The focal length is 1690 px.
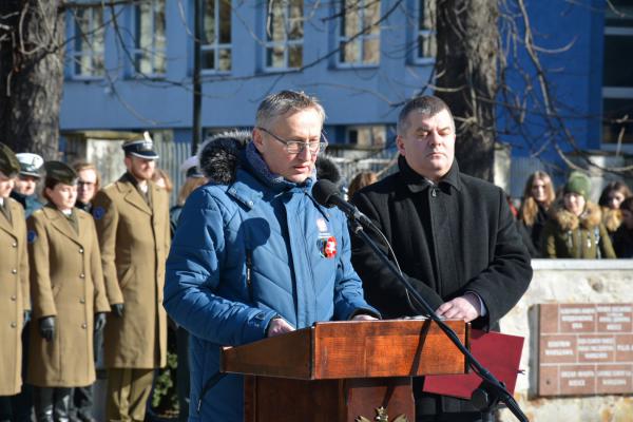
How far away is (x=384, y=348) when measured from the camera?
531cm

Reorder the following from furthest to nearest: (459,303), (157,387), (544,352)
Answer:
(157,387) > (544,352) > (459,303)

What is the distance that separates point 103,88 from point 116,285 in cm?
3247

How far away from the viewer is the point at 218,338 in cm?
559

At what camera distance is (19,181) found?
508 inches

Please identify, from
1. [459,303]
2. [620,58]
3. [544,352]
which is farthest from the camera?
[620,58]

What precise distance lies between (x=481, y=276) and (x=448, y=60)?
7.73 m

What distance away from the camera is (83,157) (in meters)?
21.3

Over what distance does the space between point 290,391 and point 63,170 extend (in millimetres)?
6700

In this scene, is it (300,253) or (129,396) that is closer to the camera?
(300,253)

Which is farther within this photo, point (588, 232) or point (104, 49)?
point (104, 49)

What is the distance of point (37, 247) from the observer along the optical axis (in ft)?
38.9

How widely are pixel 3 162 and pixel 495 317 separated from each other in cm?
507

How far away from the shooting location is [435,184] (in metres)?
7.23

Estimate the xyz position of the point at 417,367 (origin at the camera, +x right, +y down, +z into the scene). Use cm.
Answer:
(32, 50, 540)

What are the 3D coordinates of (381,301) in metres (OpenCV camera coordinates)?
(0.27, 0.37, 6.99)

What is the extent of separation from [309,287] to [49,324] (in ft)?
21.0

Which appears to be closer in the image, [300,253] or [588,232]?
[300,253]

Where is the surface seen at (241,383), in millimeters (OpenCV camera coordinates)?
(-259, 592, 5798)

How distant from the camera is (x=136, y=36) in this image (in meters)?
44.3

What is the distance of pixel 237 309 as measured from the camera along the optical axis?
557 centimetres

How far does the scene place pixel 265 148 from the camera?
588cm

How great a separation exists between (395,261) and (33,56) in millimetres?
8845
